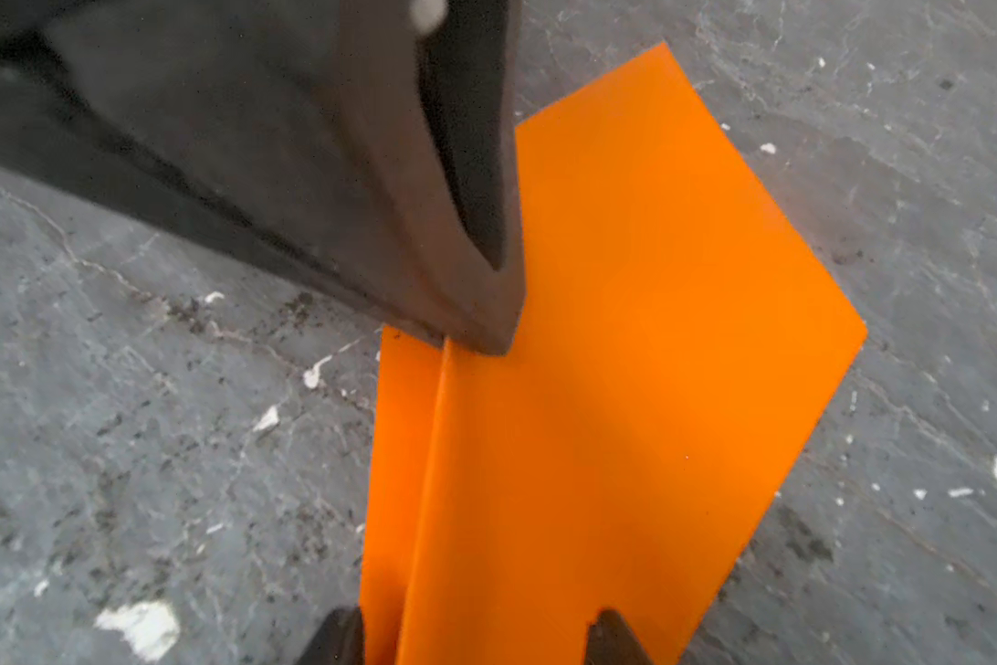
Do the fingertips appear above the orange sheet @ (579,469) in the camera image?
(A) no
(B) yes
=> A
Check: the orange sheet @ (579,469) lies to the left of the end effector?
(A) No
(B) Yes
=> A
